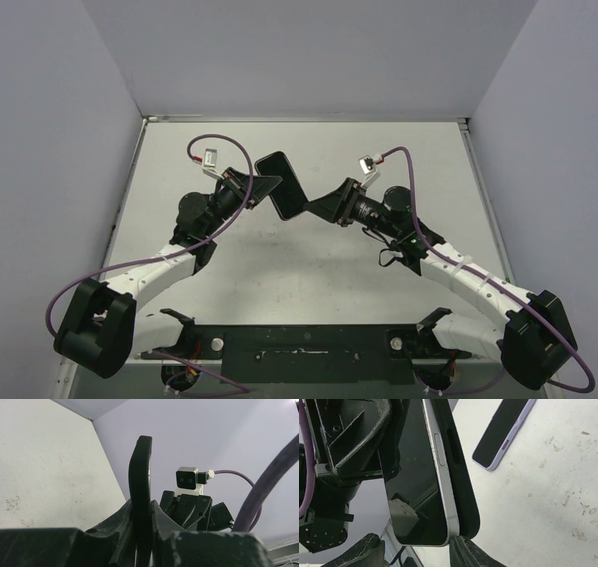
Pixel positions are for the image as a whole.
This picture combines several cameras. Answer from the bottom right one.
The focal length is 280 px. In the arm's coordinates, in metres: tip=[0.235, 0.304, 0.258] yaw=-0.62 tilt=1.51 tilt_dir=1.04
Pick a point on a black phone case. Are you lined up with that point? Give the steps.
Black phone case: at (459, 479)
Spot straight below the gripper: (434, 543)
Gap right in the image ≈ 0.029 m
Gap up in the image ≈ 0.025 m
Image right, in the arm's axes = (cos(yaw), sin(yaw)) = (cos(-0.62), sin(-0.62)) = (0.814, -0.581)
Image up, in the arm's axes = (-sin(yaw), cos(yaw)) = (0.581, 0.814)
Move = gap right * image right + gap up * image up = 0.029 * (0.814, -0.581) + 0.025 * (0.581, 0.814) = (0.038, 0.004) m
Goal = tip + move = (0.235, 0.304) + (0.038, 0.004) = (0.273, 0.308) m
Length of the move = sqrt(0.038^2 + 0.004^2) = 0.038 m
Lined up (within 0.02 m)? 0.038 >= 0.02, so no
